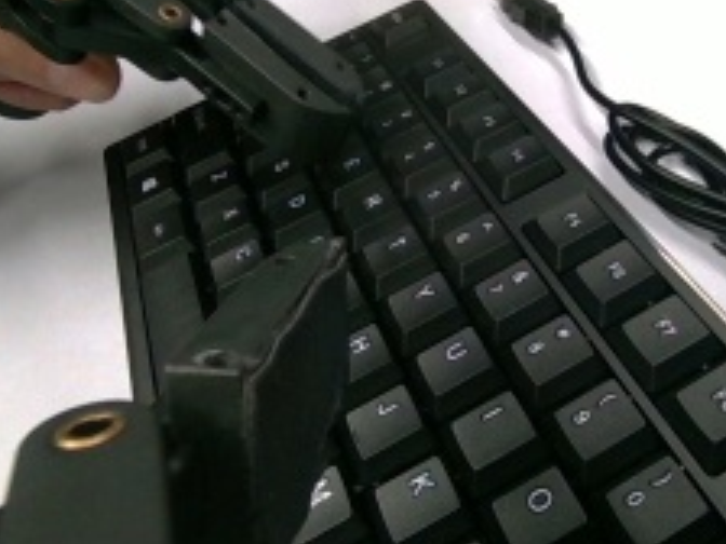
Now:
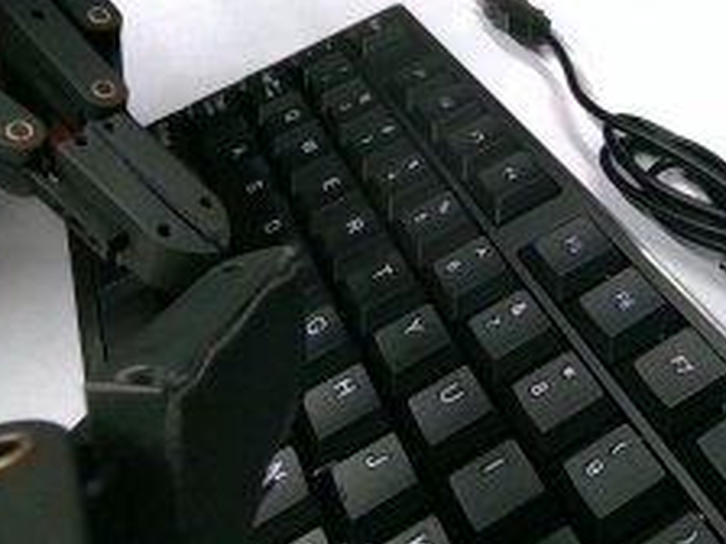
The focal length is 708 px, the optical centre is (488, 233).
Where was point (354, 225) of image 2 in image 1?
[373, 200]
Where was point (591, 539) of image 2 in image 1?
[576, 478]
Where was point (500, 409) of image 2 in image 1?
[500, 365]
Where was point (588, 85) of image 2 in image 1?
[595, 76]
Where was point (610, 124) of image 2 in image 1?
[615, 112]
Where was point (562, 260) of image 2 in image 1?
[561, 234]
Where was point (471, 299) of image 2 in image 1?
[477, 268]
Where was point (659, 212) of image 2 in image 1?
[656, 193]
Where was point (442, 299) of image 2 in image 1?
[450, 267]
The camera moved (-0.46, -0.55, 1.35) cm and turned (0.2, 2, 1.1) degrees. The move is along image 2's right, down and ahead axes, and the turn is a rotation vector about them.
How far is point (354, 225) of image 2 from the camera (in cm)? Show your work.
Match in image 1: (373, 200)
Lens distortion: small
Without the rotation = (373, 200) rotated by (-0.2, -2, -1.1) degrees = (347, 205)
Parallax in y = 205 - 225 = -20 px
Pixels from centre = 205 - 233 = -28 px
Depth = (focal length * move down - pixels from centre * move ahead) / parallax = (708 * (-0.55) - (-28) * 1.35) / (-20) = (-389.4 - (-37.8)) / (-20) = -351.6 / (-20) = 17.6 cm
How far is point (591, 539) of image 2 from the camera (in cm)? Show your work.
Match in image 1: (576, 478)
Lens distortion: small
Without the rotation = (576, 478) rotated by (-0.2, -2, -1.1) degrees = (556, 478)
Parallax in y = 478 - 539 = -61 px
Pixels from centre = 478 - 233 = 245 px
Depth = (focal length * move down - pixels from centre * move ahead) / parallax = (708 * (-0.55) - 245 * 1.35) / (-61) = (-389.4 - 330.75) / (-61) = -720.15 / (-61) = 11.8 cm
